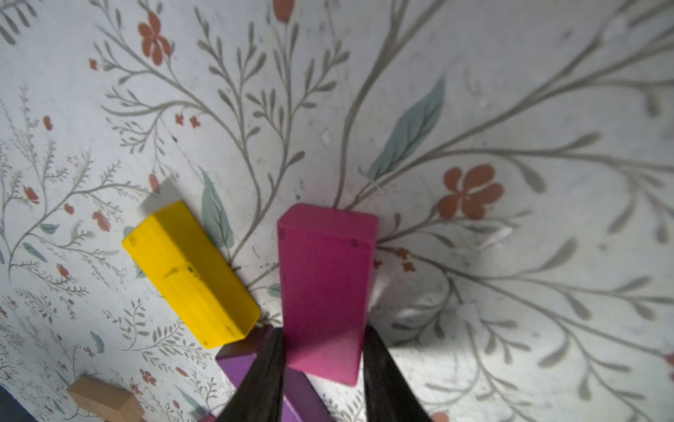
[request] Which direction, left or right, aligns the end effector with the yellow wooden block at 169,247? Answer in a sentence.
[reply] To line up with the yellow wooden block at 169,247, the gripper must shift left.
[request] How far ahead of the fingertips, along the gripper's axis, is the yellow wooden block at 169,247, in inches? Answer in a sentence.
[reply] In the gripper's forward direction, the gap from the tips to the yellow wooden block at 169,247 measures 0.5in.
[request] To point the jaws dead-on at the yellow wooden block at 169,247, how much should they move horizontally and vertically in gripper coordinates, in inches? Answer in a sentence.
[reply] To line the gripper up with the yellow wooden block at 169,247 in its own frame, it should move 2.4in left and 1.4in up.
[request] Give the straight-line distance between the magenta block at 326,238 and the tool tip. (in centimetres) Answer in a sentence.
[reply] Distance from the claw tips to the magenta block at 326,238 is estimated at 5.0cm.
